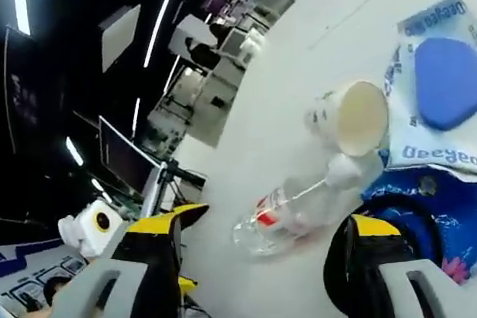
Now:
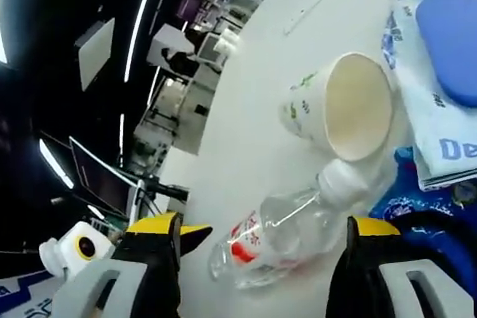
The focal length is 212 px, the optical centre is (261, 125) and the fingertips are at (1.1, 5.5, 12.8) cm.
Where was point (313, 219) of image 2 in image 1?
[319, 198]
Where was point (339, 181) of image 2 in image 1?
[342, 170]
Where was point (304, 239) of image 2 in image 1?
[311, 213]
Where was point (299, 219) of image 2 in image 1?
[308, 198]
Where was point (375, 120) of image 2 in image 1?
[373, 130]
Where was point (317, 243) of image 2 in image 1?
[321, 217]
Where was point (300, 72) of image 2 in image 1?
[320, 83]
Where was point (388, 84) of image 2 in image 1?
[386, 105]
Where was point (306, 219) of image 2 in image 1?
[314, 198]
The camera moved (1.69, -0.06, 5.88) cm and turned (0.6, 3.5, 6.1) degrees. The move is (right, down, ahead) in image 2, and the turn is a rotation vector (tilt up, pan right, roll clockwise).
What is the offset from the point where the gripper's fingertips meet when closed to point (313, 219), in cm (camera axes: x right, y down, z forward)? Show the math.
Same point in image 1: (319, 198)
Lens distortion: too large to triangulate
Estimated depth ~ 13.6 cm
Right of the camera ~ 3.7 cm
Down from the camera ~ 6.6 cm
From the fingertips = (right, down, depth) - fingertips = (3.7, 6.6, 13.6) - (1.1, 5.5, 12.8) = (2.6, 1.1, 0.8) cm
Would closing now pinch that exact spot? maybe
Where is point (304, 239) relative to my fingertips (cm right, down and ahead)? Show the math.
Same point in image 1: (311, 213)
Lens distortion: too large to triangulate
Estimated depth ~ 13.7 cm
Right of the camera ~ 3.1 cm
Down from the camera ~ 8.4 cm
From the fingertips = (right, down, depth) - fingertips = (3.1, 8.4, 13.7) - (1.1, 5.5, 12.8) = (2.0, 2.9, 0.9) cm
Would closing now pinch that exact spot? no
